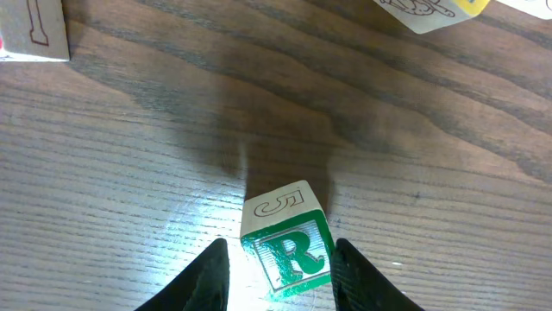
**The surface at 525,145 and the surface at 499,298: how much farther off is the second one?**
0.020 m

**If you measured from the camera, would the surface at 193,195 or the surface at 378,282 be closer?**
the surface at 378,282

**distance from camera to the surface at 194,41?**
0.106 m

